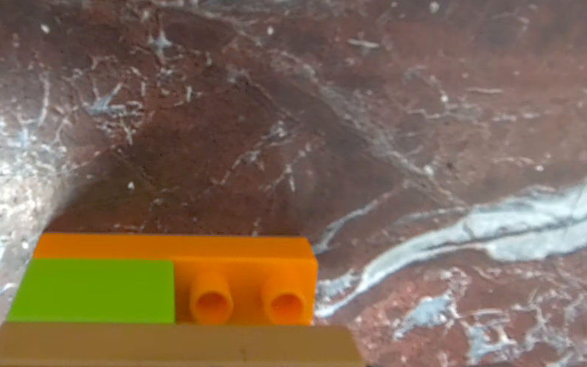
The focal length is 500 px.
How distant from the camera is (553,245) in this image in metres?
0.144

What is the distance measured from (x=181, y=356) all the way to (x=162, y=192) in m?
0.039

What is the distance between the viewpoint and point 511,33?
0.119m

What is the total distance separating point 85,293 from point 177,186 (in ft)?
0.099

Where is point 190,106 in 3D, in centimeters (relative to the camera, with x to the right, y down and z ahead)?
(-2.3, -1.6, 10.8)

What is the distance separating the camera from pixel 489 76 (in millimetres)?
122

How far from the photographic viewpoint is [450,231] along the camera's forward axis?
13.6 cm

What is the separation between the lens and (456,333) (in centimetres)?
14.9

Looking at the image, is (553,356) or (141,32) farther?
(553,356)

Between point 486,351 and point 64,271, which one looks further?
point 486,351

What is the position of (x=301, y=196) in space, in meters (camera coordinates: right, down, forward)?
(0.001, 0.002, 0.123)

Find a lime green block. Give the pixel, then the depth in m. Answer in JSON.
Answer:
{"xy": [95, 291], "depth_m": 0.099}

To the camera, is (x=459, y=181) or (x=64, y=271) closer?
(x=64, y=271)

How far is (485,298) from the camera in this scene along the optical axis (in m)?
0.147

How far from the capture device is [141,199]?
114mm

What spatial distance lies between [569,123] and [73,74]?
11.2 centimetres

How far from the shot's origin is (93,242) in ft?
0.365

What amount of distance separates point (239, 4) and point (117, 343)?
0.065 meters

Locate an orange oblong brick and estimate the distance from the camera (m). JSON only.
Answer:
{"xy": [241, 266], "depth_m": 0.115}
